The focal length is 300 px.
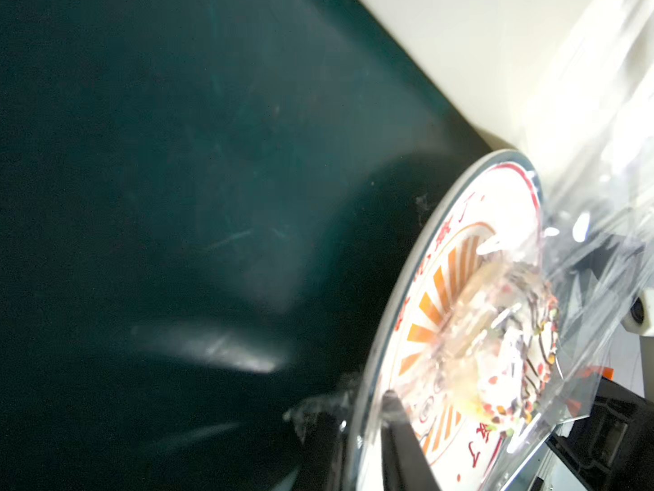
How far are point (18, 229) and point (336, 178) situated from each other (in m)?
0.06

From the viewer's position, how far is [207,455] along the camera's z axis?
7.2cm

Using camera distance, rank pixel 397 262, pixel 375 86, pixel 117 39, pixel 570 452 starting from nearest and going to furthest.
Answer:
pixel 117 39 < pixel 375 86 < pixel 397 262 < pixel 570 452

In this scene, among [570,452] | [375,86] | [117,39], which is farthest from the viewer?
[570,452]

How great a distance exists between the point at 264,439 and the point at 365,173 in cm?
7.1

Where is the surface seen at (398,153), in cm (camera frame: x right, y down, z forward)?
(2.1, -2.5, 8.7)

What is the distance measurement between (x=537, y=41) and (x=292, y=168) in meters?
0.07

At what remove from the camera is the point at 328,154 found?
0.07 metres

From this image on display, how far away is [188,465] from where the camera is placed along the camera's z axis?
0.07 metres

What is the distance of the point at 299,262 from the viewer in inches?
3.05

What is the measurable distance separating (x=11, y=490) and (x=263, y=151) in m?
0.06

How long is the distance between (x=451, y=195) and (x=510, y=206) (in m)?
0.06

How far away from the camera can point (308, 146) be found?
2.71 inches

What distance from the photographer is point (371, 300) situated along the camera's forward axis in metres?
0.10

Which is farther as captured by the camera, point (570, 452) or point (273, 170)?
point (570, 452)

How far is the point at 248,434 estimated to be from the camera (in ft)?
0.26

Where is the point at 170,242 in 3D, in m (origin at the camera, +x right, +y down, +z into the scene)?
(-0.027, -0.001, 0.058)

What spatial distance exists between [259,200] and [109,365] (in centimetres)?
3.7

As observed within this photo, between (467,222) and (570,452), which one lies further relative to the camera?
(570,452)

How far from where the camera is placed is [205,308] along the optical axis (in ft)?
0.21

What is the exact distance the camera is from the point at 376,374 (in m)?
0.07

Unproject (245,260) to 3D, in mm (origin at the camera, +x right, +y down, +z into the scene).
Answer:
(-17, 3, 68)

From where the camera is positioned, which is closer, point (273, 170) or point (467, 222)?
point (273, 170)
